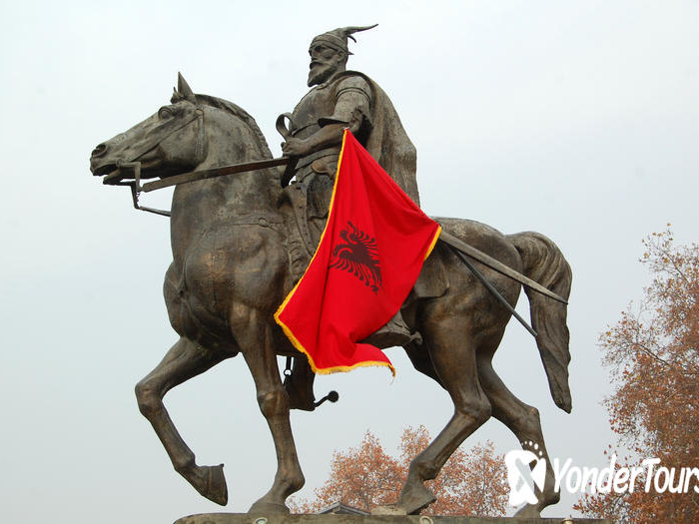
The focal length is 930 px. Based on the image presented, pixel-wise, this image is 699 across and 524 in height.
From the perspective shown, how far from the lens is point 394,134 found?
7.65 meters

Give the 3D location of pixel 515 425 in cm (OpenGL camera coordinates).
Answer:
(131, -129, -736)

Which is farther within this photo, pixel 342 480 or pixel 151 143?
pixel 342 480

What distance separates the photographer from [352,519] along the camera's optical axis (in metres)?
5.93

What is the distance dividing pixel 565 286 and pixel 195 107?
3321 millimetres

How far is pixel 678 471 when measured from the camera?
19.3 m

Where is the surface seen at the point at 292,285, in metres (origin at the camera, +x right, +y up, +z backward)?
(-0.41, -0.17, -6.75)

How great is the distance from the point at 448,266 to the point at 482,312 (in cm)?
45

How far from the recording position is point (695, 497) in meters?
18.3

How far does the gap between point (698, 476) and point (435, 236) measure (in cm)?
1350

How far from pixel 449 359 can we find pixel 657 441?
14710mm

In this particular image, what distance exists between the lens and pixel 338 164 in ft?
23.2

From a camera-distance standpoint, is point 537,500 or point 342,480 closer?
point 537,500

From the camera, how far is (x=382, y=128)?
7.55 meters

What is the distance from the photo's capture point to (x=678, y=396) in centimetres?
1982

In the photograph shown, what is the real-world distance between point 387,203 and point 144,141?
1904 mm

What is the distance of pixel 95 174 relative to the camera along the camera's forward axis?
7040mm

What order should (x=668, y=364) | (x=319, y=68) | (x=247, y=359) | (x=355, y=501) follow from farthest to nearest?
(x=355, y=501) → (x=668, y=364) → (x=319, y=68) → (x=247, y=359)

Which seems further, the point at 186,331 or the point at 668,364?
the point at 668,364

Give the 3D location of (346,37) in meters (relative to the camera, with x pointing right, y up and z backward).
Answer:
(-0.03, 1.94, -8.08)

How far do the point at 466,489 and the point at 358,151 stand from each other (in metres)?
26.4

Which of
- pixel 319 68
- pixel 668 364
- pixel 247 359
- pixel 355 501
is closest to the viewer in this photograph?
pixel 247 359

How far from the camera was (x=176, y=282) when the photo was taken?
23.0 ft
